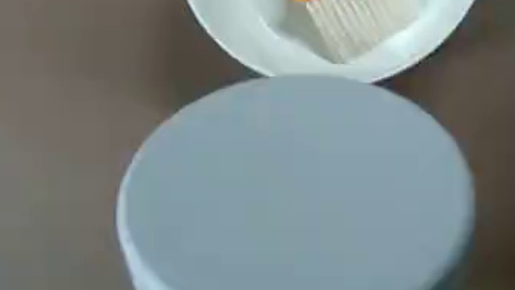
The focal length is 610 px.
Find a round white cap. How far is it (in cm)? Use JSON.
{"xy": [293, 217], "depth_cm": 9.1}
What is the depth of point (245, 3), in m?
0.254
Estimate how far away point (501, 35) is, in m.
0.262
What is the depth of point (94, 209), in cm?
27.1
